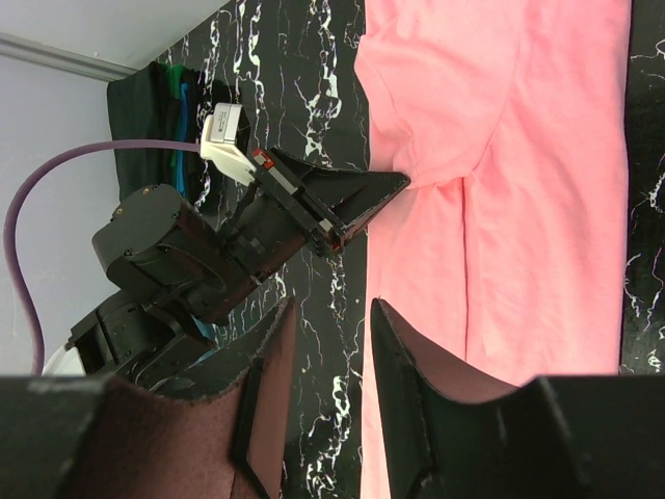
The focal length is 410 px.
### How much further from the camera does the spot at 167,369 appear to be than the spot at 544,429?
A: 126 millimeters
B: 59 millimeters
C: 569 millimeters
D: 268 millimeters
D: 268 millimeters

### Please identify which of the spot at 284,235 and the spot at 366,156 is nearest the camera.
A: the spot at 284,235
B: the spot at 366,156
A: the spot at 284,235

### Compute the depth of the spot at 369,59 in camera coordinates.
A: 387 millimeters
B: 559 millimeters
C: 1162 millimeters
D: 806 millimeters
A: 387 millimeters

### Work out which of the spot at 536,174 and the spot at 328,268 is closer to the camera.
A: the spot at 536,174
B: the spot at 328,268
A: the spot at 536,174

